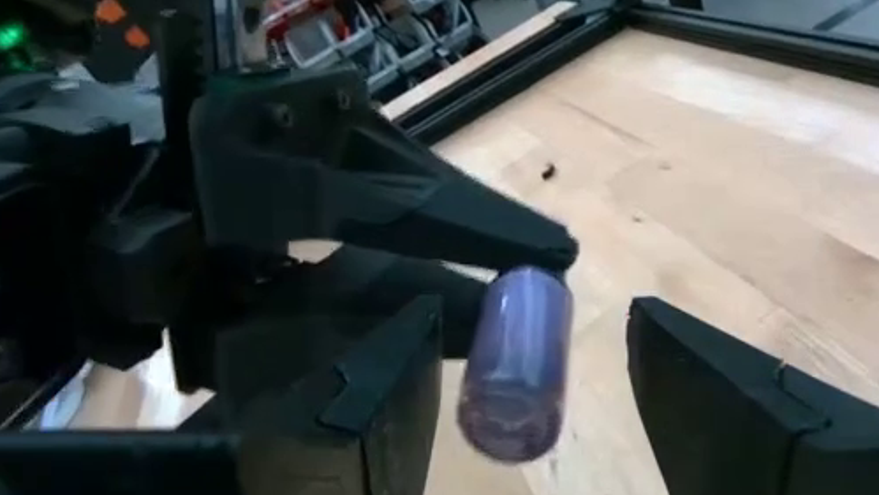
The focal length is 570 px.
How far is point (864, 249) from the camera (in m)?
0.26
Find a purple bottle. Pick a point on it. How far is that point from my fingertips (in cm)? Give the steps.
Where the fingertips would meet: at (532, 315), depth ≈ 10.9 cm
Purple bottle: at (511, 402), depth ≈ 8.8 cm
Forward = object depth - fingertip depth = 8.8 - 10.9 = -2.1 cm
Right of the fingertips ≈ -0.5 cm
Down from the fingertips ≈ 1.0 cm
Distance = √(forward² + right² + down²) = √((-2.1)² + (-0.5)² + 1.0²) = 2.4 cm
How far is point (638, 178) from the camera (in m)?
0.38
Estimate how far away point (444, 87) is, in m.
0.61
